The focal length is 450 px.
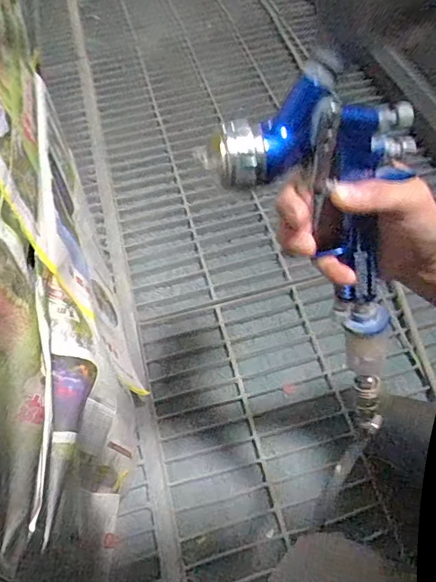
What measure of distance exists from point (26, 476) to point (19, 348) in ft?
0.339

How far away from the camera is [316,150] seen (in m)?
0.270

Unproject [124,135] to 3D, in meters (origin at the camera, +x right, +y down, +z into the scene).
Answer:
(-0.284, -0.470, 1.354)

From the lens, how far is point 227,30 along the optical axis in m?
1.615

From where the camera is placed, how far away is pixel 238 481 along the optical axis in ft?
2.751

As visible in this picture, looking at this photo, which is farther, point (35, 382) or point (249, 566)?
point (249, 566)

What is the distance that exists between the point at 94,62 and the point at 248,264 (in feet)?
3.181

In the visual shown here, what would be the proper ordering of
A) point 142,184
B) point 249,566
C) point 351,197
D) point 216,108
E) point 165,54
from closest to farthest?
point 351,197 < point 249,566 < point 142,184 < point 216,108 < point 165,54

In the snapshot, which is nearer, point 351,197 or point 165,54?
point 351,197

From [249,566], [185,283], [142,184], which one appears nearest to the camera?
[249,566]

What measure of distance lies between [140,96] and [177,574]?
1308 millimetres

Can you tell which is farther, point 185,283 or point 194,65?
point 194,65

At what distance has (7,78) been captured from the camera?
0.614 m

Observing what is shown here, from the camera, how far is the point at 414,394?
0.927m

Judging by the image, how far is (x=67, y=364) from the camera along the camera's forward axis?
0.512 m

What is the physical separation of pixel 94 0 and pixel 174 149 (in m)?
0.872

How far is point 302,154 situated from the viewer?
10.78 inches

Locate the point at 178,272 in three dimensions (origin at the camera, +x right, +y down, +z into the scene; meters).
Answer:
(-0.098, -0.046, 1.101)

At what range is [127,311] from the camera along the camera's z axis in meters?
1.028

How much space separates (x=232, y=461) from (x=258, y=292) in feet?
1.265

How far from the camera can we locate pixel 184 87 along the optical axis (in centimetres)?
145.6

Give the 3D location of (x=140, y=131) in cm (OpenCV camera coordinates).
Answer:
(-23.7, -48.6, 136.7)

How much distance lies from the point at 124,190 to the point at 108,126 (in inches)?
10.22
